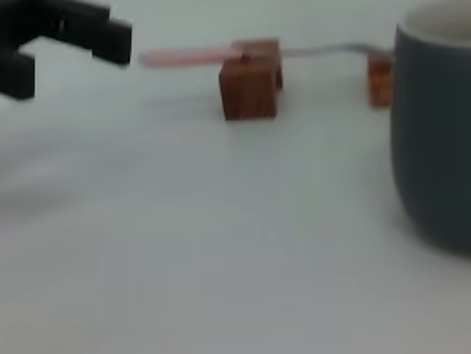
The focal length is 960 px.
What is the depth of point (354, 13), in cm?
72.7
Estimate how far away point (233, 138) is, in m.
0.511
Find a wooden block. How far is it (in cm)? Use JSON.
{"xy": [248, 83], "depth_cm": 52.5}
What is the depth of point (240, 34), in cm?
71.0
